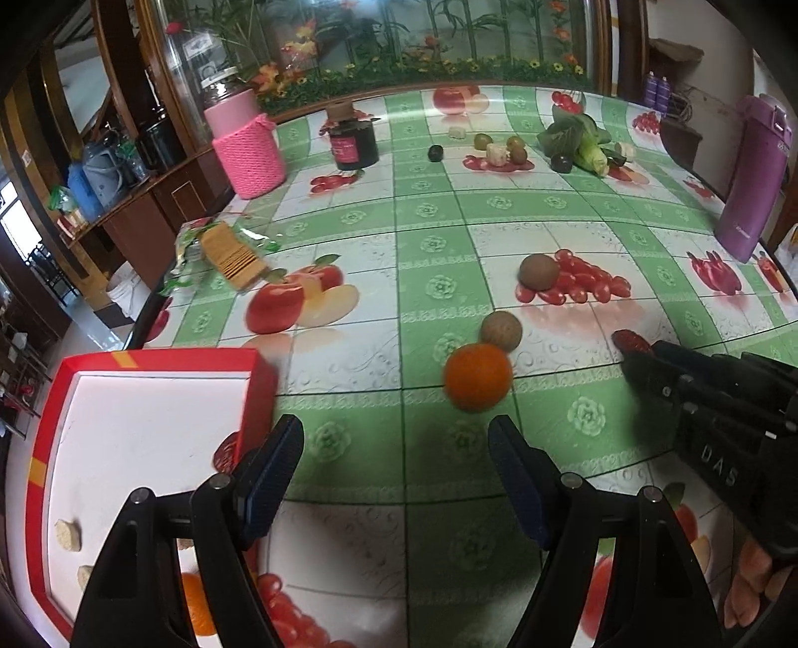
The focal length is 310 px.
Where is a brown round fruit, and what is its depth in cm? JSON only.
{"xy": [501, 330], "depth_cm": 14.9}
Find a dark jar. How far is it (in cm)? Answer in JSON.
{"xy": [355, 142], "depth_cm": 31.3}
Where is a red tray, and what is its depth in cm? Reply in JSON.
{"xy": [150, 358], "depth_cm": 16.2}
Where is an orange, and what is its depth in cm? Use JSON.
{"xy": [478, 377], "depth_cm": 12.9}
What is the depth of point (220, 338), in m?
0.20
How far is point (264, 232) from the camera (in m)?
0.28
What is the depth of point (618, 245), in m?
0.20
